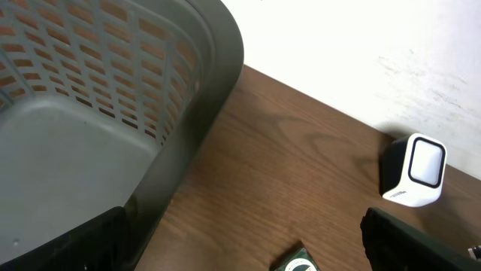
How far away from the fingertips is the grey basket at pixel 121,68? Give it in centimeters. About 24 cm.
